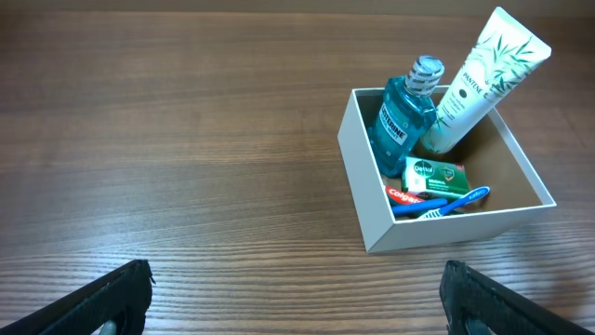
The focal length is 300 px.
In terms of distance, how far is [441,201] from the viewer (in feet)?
1.292

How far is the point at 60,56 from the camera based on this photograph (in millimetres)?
523

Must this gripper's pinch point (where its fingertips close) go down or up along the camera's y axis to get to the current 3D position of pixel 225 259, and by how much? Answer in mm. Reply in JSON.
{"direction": "down", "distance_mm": 76}

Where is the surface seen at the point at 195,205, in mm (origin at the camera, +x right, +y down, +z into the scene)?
(-134, 48, 396)

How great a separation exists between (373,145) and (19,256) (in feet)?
1.494

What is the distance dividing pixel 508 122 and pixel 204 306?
21.94 inches

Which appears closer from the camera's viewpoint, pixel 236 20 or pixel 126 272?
pixel 126 272

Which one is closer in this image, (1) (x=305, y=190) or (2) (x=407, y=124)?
(2) (x=407, y=124)

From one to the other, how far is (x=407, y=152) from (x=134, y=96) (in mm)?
430

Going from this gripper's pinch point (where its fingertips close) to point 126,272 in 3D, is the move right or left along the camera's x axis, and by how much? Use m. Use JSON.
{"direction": "left", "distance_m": 0.046}

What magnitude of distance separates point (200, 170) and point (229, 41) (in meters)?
0.290

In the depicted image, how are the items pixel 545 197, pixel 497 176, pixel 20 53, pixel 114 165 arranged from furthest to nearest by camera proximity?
pixel 20 53 → pixel 114 165 → pixel 497 176 → pixel 545 197

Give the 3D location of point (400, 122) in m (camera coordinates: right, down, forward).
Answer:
(0.122, -0.055, 0.359)

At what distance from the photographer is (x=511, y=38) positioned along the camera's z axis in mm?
301

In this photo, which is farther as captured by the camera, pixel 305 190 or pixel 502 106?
pixel 502 106

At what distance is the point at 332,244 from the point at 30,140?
0.452 meters

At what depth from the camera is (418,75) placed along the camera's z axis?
314 millimetres

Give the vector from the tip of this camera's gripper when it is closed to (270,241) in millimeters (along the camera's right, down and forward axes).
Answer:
(-34, 58, 283)

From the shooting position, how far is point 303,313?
13.33 inches

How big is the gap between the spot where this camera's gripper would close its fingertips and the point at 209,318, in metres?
0.284

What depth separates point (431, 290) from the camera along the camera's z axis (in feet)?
1.186

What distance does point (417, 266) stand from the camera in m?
0.376

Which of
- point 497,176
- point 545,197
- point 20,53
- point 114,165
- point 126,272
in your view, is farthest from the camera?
point 20,53

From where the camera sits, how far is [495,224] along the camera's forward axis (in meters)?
0.344

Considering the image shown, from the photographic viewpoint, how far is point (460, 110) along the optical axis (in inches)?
14.48

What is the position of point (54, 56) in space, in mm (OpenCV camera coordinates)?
(-425, -196, 522)

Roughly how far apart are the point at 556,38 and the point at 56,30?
1031 millimetres
